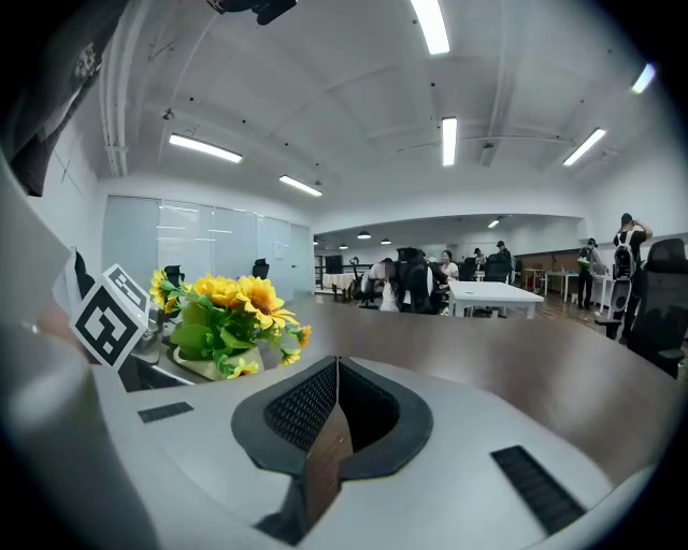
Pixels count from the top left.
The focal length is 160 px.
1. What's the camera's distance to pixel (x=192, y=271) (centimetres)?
261.0
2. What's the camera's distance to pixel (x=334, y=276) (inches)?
159.8
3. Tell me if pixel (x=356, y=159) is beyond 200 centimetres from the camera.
yep
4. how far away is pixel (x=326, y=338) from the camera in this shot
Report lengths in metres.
0.437
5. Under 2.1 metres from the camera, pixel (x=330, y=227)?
nope
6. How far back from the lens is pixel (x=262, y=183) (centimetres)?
369.4
